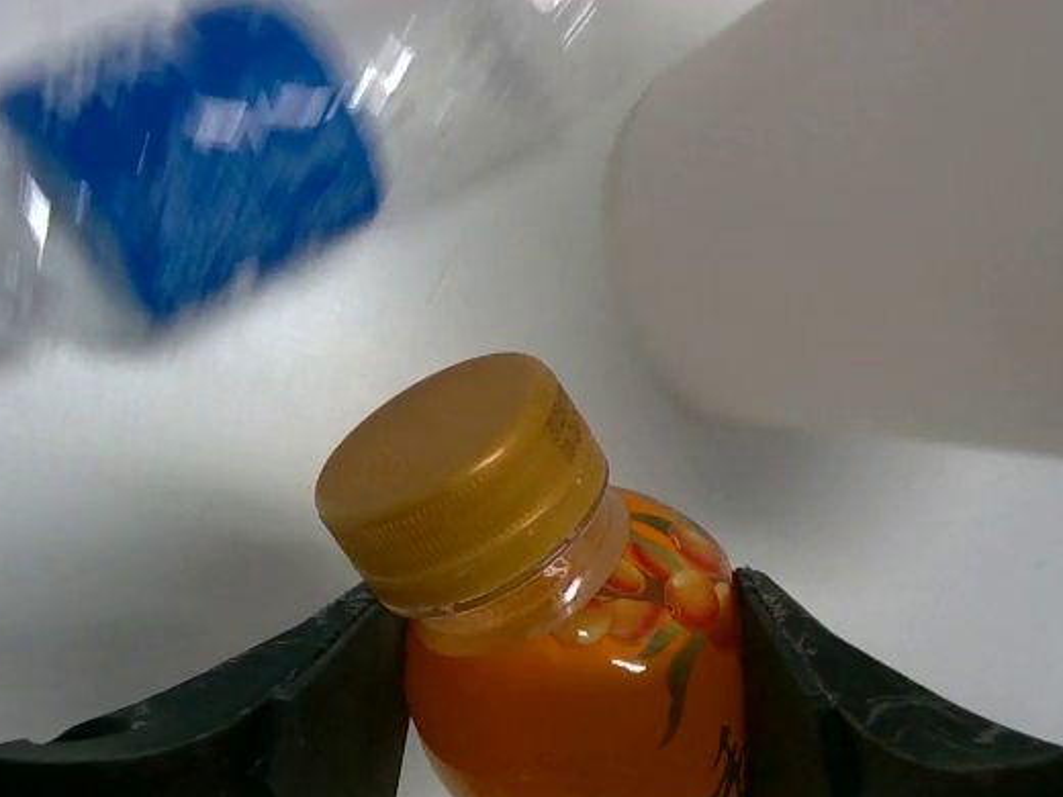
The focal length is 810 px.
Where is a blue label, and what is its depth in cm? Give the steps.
Location: (201, 146)
Opposite edges: (68, 212), (341, 81)
Size in the image = √((341 − 68)² + (212 − 81)²) = 303 px
True size ≈ 6.7 cm
Distance from the camera = focal length × true size / size in the image = 810 × 6.7 / 303 = 17.9 cm
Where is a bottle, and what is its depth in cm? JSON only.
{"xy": [573, 681], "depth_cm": 10.9}
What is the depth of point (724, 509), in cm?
35.3
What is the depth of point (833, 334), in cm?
22.7
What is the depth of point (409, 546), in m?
0.101
